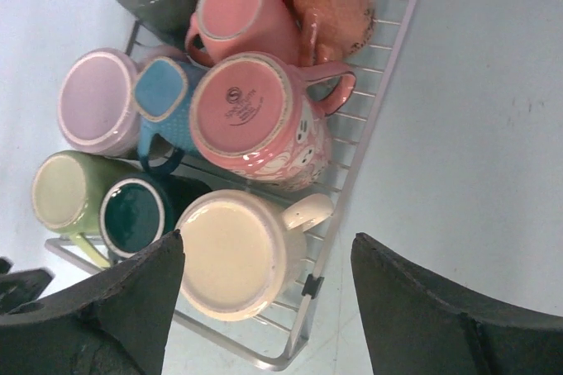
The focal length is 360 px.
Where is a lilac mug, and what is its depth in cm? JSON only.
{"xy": [94, 100], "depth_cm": 33.6}
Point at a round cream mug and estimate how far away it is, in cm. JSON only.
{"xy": [235, 256], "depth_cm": 27.2}
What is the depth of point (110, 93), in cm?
33.0
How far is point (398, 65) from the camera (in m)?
0.364
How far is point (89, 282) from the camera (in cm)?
9.3
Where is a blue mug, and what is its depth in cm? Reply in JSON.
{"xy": [164, 95], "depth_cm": 28.5}
